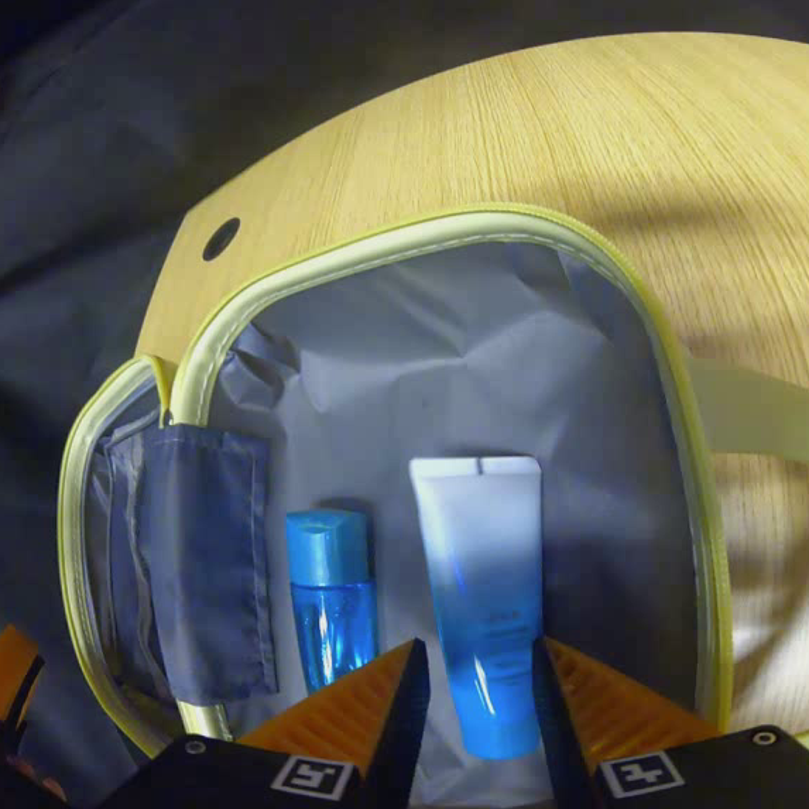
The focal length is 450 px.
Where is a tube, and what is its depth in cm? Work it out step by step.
Pixel: (476, 492)
Endpoints: (433, 609), (539, 606)
Size in the image = √((539 - 433)² + (609 - 606)²) = 106 px
Real size ≈ 3.5 cm
Distance = focal length × real size / size in the image = 450 × 3.5 / 106 = 14.9 cm
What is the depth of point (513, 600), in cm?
14.2
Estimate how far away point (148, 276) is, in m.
0.397
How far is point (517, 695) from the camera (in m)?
0.135
